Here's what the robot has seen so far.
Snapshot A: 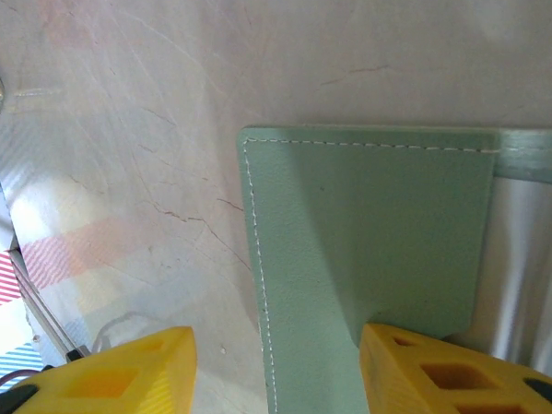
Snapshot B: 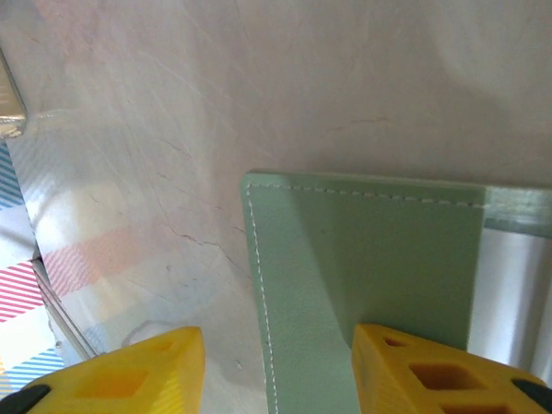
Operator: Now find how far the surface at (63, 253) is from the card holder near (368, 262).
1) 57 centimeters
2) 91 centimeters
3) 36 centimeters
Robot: 3
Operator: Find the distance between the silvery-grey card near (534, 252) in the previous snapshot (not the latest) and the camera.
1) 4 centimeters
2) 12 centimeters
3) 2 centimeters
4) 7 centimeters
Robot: 4
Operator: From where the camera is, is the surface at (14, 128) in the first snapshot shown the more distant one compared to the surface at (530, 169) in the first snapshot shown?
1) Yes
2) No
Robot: 1
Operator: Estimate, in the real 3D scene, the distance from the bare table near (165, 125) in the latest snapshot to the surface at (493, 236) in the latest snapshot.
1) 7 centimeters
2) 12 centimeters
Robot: 2
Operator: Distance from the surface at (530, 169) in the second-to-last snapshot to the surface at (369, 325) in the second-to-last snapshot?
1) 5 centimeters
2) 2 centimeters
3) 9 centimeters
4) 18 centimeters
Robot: 1
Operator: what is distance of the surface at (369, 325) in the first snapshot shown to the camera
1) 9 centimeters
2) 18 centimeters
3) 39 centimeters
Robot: 1
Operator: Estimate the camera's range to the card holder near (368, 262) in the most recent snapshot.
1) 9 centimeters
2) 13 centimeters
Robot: 1
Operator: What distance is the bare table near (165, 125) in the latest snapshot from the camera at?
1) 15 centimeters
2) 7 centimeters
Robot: 1
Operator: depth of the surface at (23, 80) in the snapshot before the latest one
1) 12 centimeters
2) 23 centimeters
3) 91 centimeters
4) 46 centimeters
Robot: 2
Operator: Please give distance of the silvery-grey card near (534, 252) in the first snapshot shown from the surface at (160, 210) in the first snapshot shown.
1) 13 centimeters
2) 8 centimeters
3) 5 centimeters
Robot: 1
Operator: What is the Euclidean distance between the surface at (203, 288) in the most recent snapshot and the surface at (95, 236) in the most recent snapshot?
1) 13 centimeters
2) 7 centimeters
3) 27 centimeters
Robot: 1
